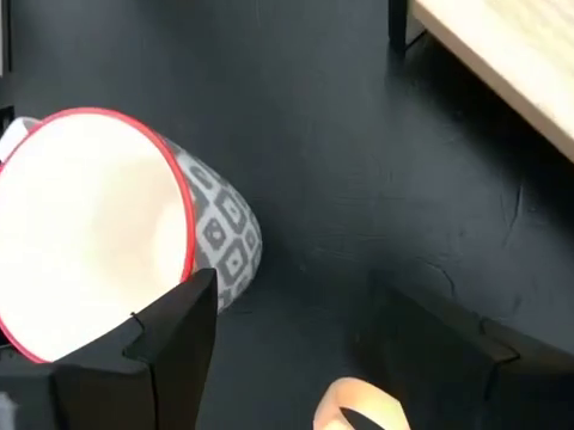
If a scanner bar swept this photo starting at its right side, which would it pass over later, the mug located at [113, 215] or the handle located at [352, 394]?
The mug
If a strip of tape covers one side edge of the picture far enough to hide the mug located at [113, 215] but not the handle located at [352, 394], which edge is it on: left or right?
Left
